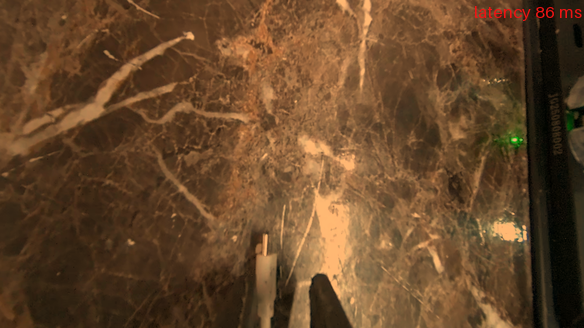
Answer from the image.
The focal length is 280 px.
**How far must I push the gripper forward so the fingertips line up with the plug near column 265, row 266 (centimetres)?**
1.1

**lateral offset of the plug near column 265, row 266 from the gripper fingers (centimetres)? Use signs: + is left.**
0.6

